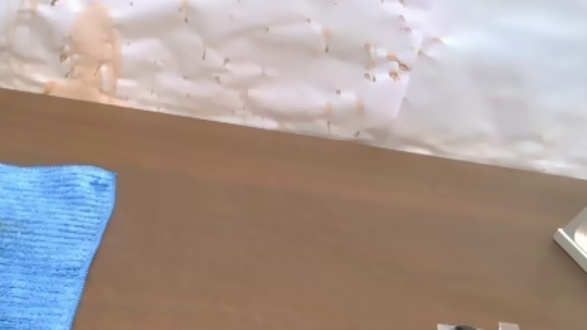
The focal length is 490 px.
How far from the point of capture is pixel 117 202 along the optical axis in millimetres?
407

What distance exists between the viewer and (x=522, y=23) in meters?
0.634

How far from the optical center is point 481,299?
1.408 ft

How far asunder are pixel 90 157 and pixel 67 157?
2.2 centimetres

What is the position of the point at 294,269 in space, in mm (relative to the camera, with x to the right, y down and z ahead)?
(0, 84, 394)

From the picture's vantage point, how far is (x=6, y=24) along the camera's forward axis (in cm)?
52.3

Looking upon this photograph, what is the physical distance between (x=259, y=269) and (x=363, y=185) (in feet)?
0.696

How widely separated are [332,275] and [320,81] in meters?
0.291

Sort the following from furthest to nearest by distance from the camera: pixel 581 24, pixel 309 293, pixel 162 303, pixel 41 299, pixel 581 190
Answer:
pixel 581 190
pixel 581 24
pixel 309 293
pixel 162 303
pixel 41 299

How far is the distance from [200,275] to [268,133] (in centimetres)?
29.1

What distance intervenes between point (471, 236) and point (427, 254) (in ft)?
0.244

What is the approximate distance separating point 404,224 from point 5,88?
1.585 ft

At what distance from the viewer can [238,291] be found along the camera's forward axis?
1.159ft

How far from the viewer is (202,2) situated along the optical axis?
554mm

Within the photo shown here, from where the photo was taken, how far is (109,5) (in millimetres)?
537

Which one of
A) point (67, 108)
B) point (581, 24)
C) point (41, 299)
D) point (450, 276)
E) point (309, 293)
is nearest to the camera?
point (41, 299)

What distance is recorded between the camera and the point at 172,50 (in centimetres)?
57.1

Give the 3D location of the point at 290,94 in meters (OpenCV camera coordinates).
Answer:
(-0.006, -0.088, 0.620)

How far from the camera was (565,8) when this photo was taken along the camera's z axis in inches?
25.04

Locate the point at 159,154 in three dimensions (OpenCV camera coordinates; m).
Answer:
(-0.143, -0.011, 0.501)

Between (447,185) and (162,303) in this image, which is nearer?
(162,303)

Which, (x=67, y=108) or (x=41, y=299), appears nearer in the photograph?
(x=41, y=299)

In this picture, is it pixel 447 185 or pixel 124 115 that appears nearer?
pixel 124 115
